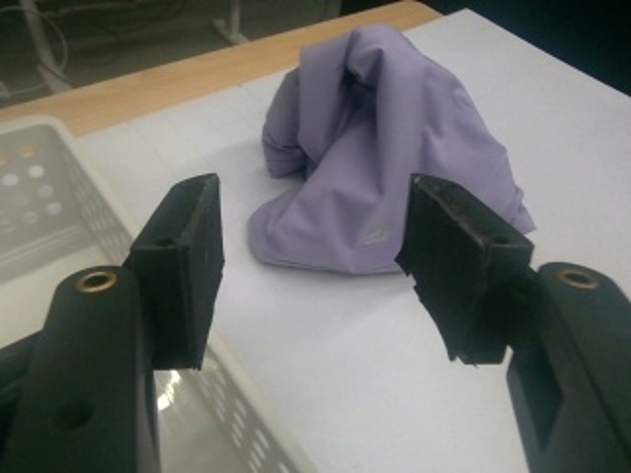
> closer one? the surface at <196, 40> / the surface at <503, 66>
surface at <503, 66>
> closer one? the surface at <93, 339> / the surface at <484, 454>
surface at <93, 339>
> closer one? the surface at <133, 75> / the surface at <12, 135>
surface at <12, 135>
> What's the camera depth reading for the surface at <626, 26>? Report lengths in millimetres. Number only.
591
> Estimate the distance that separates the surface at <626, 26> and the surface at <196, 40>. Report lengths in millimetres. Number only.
1573
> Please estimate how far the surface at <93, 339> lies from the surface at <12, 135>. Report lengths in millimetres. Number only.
233
